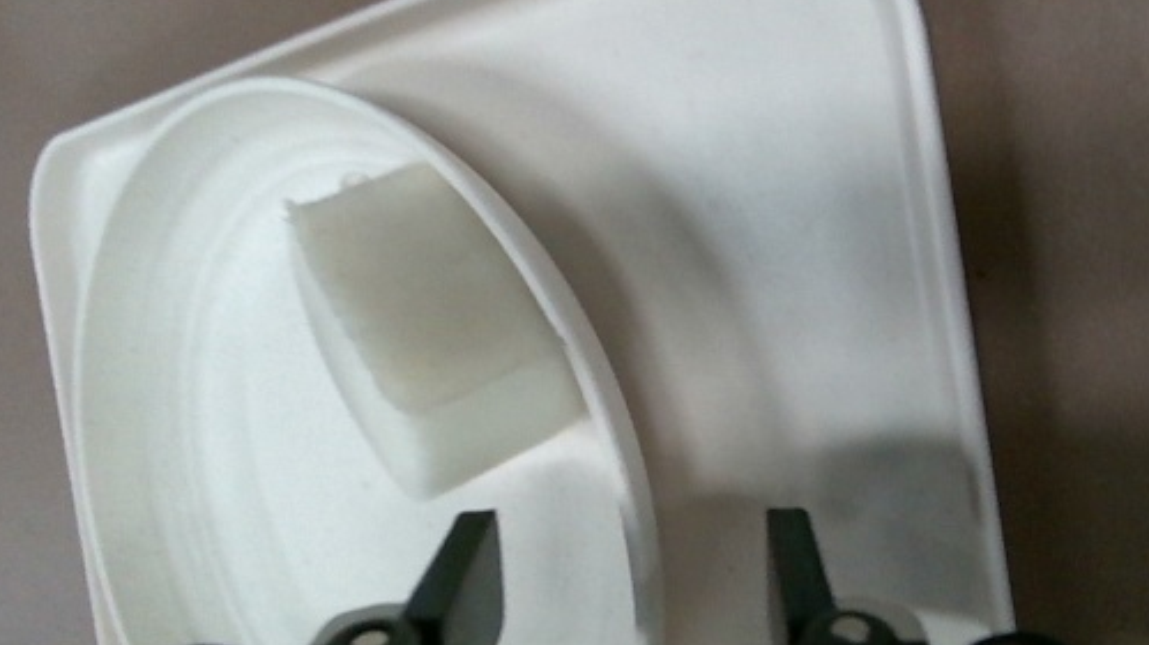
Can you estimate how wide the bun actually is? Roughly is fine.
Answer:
41 mm.
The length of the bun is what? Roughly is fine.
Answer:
64 mm.
